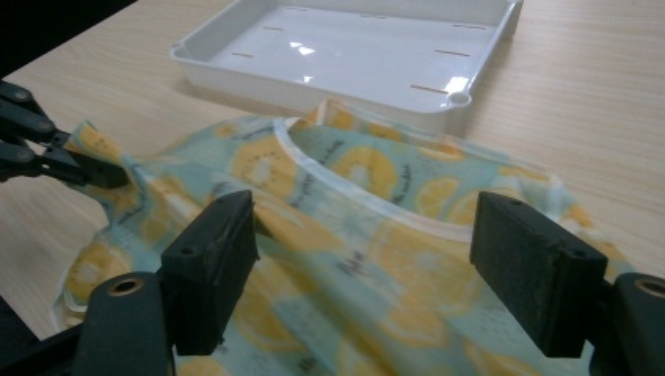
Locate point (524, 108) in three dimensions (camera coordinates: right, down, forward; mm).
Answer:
(161, -66, 283)

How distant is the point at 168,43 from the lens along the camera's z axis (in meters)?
0.47

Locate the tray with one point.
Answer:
(330, 86)

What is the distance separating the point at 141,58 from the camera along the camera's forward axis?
18.00 inches

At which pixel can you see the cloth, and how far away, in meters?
[353, 227], 0.181 meters

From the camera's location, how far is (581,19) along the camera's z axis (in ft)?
1.15

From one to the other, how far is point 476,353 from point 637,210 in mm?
162

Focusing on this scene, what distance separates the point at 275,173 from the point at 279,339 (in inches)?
3.58

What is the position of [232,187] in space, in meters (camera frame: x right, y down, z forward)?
(-0.056, 0.000, 0.192)

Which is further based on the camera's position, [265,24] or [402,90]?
[265,24]

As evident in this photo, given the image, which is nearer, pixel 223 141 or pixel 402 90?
pixel 223 141

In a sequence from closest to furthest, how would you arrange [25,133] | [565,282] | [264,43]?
[565,282]
[25,133]
[264,43]

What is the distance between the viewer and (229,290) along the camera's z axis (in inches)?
3.05

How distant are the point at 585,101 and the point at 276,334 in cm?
29.7

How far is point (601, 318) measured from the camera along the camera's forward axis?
0.06 metres

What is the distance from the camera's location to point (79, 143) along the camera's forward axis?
0.20m

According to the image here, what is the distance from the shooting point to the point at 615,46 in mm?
314

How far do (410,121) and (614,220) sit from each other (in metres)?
0.14

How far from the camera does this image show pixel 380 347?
0.478 feet
